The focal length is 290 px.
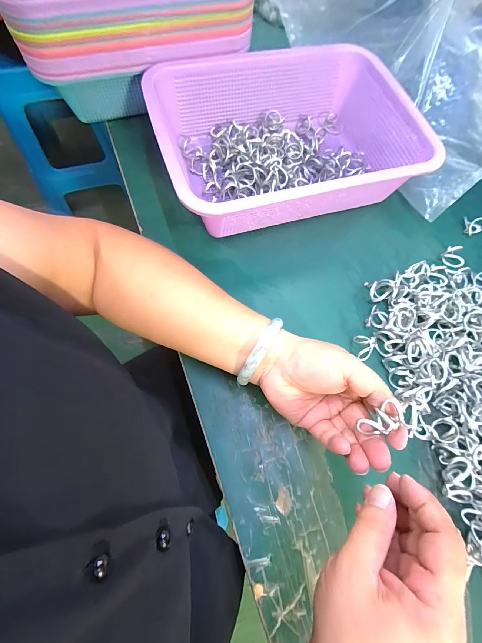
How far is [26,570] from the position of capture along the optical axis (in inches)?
4.52

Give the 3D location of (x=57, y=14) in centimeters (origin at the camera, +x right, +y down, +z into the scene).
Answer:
(-17.5, -29.2, 29.6)

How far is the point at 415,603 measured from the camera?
0.14 meters

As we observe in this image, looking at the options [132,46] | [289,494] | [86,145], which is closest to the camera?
[289,494]

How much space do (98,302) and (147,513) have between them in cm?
17.9

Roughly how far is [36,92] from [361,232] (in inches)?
39.04

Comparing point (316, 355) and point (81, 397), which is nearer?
point (81, 397)

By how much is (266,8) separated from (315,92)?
280 millimetres

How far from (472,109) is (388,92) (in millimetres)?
105

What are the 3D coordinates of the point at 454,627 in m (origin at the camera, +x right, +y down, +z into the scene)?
(0.102, 0.147, 0.134)

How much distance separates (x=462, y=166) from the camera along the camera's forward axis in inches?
14.90

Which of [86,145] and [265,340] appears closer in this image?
[265,340]

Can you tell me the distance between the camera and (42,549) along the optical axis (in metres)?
0.12

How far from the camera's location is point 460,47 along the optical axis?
38.5 cm

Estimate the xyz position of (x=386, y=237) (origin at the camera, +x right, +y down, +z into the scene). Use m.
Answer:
(0.189, -0.109, 0.385)

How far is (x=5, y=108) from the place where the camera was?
0.94m

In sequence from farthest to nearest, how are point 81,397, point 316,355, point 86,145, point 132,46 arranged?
point 86,145
point 132,46
point 316,355
point 81,397

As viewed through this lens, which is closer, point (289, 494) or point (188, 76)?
point (289, 494)

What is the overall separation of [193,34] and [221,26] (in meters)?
0.04

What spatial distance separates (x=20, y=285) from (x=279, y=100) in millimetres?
412

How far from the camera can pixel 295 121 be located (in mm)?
445

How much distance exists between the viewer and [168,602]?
6.20 inches

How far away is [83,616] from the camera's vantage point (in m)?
0.12
